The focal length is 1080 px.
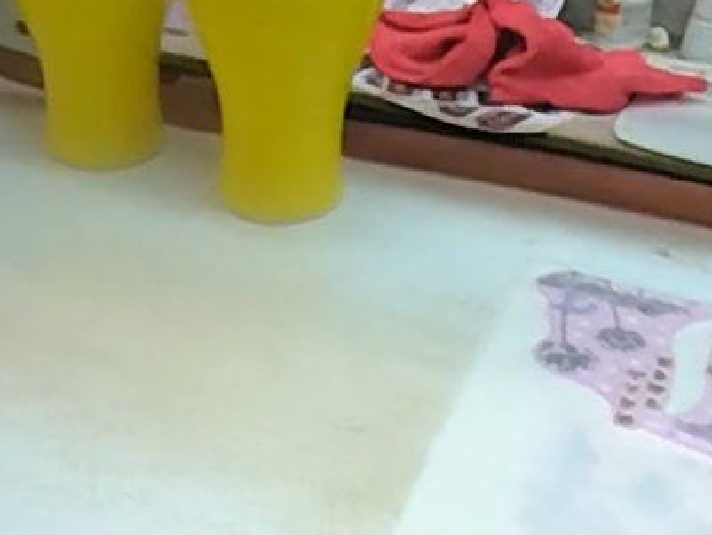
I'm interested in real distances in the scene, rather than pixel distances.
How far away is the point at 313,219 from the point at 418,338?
4.68 inches

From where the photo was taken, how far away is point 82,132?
652 millimetres

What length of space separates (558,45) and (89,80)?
0.294 metres

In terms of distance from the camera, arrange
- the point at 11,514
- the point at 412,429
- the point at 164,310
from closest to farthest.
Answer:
the point at 11,514, the point at 412,429, the point at 164,310

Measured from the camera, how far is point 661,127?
681mm

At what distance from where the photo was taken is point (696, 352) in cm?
51.6

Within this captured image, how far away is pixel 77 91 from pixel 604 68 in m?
0.338

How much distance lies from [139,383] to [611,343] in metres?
0.222

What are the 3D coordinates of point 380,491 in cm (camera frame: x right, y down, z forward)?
(1.0, 8.9, 43.5)

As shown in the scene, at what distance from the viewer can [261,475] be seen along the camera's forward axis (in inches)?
17.32

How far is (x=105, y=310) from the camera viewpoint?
0.521m

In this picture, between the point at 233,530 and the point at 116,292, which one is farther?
the point at 116,292

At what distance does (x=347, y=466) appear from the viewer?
44.5 centimetres

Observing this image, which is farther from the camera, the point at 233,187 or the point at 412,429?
the point at 233,187

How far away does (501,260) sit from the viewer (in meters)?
0.575

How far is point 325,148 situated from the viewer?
1.974 feet

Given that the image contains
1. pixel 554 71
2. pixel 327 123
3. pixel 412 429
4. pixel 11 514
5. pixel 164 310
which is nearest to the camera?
pixel 11 514

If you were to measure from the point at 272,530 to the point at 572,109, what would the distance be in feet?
1.255

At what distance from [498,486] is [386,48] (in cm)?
36.4

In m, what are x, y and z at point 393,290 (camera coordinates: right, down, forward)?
(0.019, 0.012, 0.561)

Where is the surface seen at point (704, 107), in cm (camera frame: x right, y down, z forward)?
(22.6, -10.4, 70.8)

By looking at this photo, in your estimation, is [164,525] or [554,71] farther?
[554,71]

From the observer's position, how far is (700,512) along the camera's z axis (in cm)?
43.4
